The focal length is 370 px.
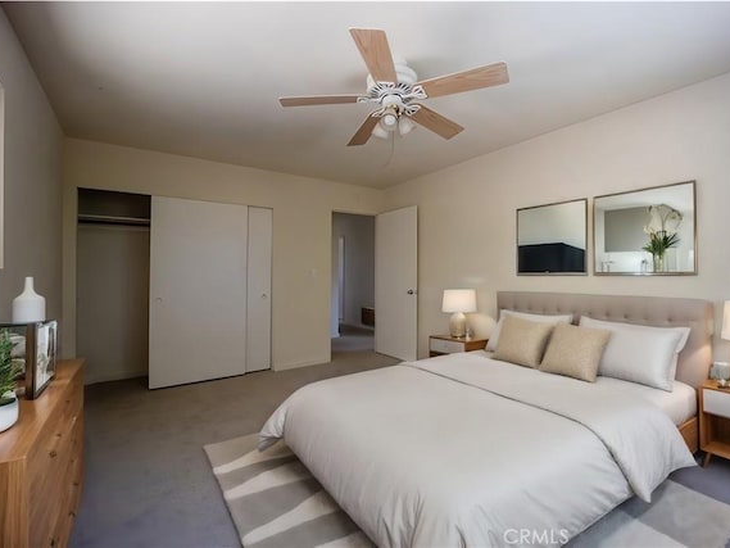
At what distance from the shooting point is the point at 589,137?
3073mm

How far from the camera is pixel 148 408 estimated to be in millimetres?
3393

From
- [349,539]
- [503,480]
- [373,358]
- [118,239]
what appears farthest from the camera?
[373,358]

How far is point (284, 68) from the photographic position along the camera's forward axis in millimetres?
2377

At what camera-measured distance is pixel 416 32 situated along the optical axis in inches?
78.6

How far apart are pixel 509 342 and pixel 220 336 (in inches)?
128

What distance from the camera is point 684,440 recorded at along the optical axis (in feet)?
6.83

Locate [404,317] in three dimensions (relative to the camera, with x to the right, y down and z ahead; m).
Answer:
(0.56, 0.61, 5.11)

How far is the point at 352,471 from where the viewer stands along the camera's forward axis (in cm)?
158

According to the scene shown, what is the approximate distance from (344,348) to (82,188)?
397 centimetres

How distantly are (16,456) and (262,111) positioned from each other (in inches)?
106

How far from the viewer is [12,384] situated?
1224 millimetres

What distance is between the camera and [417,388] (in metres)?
2.20

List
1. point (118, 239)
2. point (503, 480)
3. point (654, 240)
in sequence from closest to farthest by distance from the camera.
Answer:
point (503, 480), point (654, 240), point (118, 239)

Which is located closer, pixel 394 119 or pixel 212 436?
pixel 394 119

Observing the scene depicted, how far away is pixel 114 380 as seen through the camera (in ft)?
14.2

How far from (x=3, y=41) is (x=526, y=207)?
3.84m

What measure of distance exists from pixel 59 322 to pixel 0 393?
2.93 metres

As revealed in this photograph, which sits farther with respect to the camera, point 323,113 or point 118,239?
point 118,239

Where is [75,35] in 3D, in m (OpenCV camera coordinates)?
(-1.63, -1.34, 2.11)

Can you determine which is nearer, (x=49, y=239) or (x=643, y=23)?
(x=643, y=23)

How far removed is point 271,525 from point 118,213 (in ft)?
13.6

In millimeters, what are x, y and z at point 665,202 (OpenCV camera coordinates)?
(2211, -529, 2626)
